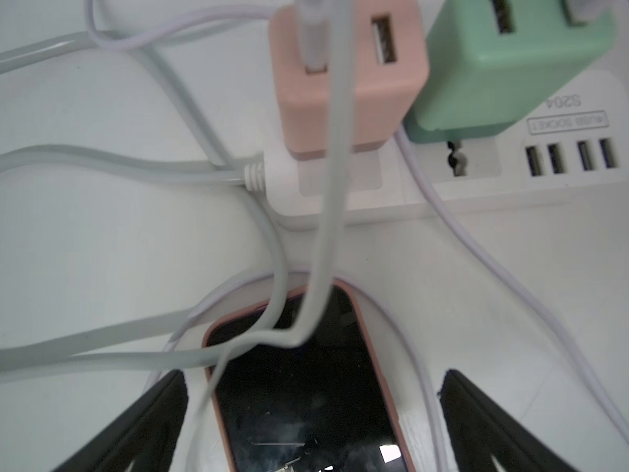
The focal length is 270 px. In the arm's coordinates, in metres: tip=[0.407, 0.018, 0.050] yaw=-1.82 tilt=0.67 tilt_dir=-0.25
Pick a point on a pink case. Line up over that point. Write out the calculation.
Pink case: at (309, 404)
Going straight down, the gripper lands at: (314, 366)
Error right in the image ≈ -0.002 m
Error up in the image ≈ -0.015 m
Image right, in the arm's axes = (cos(yaw), sin(yaw)) = (cos(-1.82), sin(-1.82)) = (-0.247, -0.969)
Image up, in the arm's axes = (-sin(yaw), cos(yaw)) = (0.969, -0.247)
Move = error right × image right + error up × image up = -0.002 × (-0.247, -0.969) + (-0.015) × (0.969, -0.247) = (-0.014, 0.006) m
New position = tip + move = (0.407, 0.018) + (-0.014, 0.006) = (0.393, 0.024) m
Length of the move = √((-0.014)² + 0.006²) = 0.015 m
Lined up already (within 0.02 m)? 0.015 < 0.02, so yes
